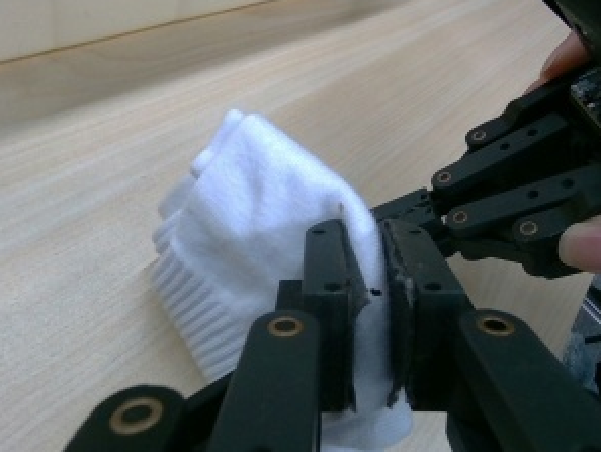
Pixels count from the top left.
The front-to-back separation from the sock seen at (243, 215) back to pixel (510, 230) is 4 centimetres.
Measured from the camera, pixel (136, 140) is 18 centimetres away.
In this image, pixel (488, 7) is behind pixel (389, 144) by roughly 13 centimetres.
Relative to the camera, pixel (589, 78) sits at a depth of 14 centimetres.
